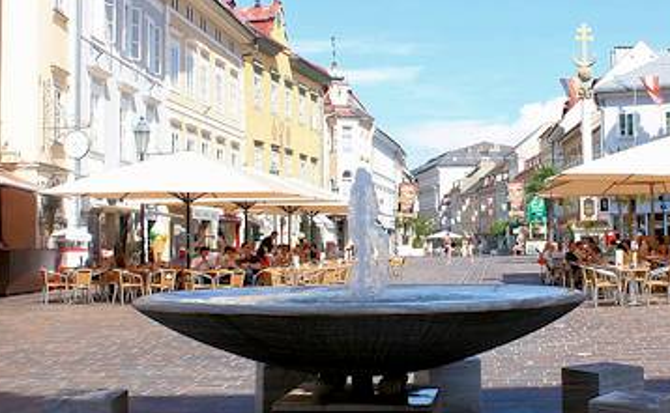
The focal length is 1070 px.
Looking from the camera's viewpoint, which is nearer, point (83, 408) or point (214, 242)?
point (83, 408)

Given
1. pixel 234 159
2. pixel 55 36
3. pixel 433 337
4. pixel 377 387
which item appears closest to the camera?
pixel 433 337

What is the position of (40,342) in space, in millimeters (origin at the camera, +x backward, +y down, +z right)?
(-13423, 1653, -3559)

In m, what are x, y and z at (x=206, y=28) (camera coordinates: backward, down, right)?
(-42.29, -6.95, -4.98)

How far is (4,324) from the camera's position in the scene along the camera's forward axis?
16.3m

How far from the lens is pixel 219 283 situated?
2041cm

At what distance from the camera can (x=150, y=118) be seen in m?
35.7

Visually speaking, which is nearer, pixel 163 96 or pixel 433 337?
pixel 433 337

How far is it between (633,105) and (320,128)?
858 inches

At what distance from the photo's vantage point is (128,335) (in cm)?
1444

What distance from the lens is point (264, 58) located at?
50744 mm

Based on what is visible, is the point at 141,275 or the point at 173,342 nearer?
the point at 173,342

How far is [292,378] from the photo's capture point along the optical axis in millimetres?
7479

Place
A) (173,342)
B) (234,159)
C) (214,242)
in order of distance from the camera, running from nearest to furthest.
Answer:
(173,342) < (214,242) < (234,159)

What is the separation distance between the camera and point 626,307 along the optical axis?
1771 centimetres

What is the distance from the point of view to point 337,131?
3067 inches

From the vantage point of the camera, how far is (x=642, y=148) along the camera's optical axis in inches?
754

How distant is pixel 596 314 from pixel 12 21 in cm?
1540

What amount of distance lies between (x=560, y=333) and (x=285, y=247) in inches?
583

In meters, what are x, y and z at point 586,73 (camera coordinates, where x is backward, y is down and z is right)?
(-55.96, -7.06, 13.36)

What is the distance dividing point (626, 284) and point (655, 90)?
42483 mm

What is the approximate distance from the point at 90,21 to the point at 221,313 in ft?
81.9

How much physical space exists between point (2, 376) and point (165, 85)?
89.0 feet
